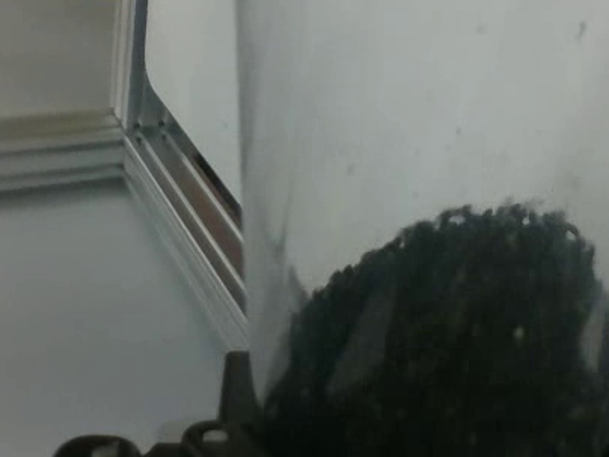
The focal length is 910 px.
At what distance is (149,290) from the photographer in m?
0.84

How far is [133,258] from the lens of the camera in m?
0.87

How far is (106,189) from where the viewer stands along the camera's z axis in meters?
0.95

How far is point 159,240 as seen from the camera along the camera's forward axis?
2.942 ft

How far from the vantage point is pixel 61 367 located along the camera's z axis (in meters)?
0.74

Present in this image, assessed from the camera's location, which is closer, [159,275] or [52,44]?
[159,275]

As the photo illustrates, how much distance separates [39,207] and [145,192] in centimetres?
10.7

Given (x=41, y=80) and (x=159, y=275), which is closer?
(x=159, y=275)

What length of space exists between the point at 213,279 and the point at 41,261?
0.551 feet

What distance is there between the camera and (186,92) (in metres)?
0.72

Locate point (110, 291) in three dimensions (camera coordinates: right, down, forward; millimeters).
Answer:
(-177, 58, 826)

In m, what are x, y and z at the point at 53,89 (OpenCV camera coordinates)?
(-0.310, -0.172, 1.109)

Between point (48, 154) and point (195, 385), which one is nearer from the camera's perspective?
point (195, 385)

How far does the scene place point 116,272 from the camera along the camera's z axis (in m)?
0.85

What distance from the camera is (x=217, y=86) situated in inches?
26.05

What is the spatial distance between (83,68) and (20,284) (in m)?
0.43

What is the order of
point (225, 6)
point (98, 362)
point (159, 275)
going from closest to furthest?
1. point (225, 6)
2. point (98, 362)
3. point (159, 275)

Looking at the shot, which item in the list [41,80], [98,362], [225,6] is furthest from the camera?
[41,80]

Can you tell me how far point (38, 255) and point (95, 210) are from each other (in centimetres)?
9.1

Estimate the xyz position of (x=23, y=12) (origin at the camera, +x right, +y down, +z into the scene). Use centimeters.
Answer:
(-38.9, -29.9, 124.4)

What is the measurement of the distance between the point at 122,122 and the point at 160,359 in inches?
11.73

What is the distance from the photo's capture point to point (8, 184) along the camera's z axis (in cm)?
90.8

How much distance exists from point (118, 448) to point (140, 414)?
610 mm
